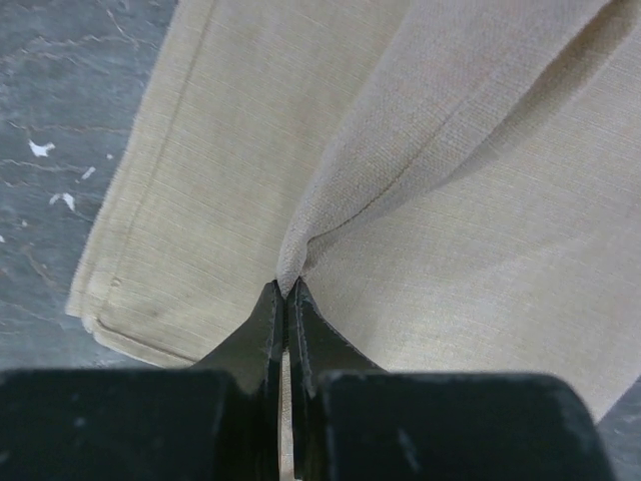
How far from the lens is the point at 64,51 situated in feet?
0.552

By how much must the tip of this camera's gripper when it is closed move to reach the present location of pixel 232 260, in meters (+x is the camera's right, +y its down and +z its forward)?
(-0.030, -0.008, 0.054)

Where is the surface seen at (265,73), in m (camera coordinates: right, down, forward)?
(-0.022, -0.067, 0.173)

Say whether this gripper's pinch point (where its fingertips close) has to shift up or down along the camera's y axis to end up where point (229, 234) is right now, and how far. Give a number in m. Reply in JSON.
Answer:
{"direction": "up", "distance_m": 0.020}

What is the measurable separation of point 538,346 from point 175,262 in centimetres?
18.0

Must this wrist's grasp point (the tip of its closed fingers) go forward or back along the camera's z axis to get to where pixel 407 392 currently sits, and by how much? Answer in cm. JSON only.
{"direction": "back", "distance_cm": 11.5}

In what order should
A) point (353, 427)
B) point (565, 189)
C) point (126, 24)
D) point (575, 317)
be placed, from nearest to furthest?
point (353, 427) → point (126, 24) → point (565, 189) → point (575, 317)

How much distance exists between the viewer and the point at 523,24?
0.157 metres

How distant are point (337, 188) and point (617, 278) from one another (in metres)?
0.139

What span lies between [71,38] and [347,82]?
0.112 meters

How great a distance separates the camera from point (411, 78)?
16.6cm

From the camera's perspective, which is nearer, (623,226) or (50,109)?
(50,109)

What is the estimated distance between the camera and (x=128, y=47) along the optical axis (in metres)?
0.168

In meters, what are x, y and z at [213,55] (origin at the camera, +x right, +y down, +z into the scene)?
(-0.043, -0.074, 0.171)

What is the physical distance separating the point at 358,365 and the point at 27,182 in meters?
0.183

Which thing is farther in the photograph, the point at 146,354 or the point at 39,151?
the point at 146,354

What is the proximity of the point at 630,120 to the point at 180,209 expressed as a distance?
0.191m

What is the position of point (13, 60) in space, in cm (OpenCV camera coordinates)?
(-12.6, -7.4, 16.9)

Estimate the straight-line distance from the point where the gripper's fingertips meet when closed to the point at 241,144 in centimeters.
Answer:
7.1

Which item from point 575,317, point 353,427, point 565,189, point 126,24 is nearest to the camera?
point 353,427

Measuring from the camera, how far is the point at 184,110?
0.178 metres

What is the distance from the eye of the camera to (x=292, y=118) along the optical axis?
0.180 metres

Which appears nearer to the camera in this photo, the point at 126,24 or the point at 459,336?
the point at 126,24

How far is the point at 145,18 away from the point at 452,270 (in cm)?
16.7

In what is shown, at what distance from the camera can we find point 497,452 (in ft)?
0.103

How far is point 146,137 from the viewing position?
0.596ft

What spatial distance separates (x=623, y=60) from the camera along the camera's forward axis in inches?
6.78
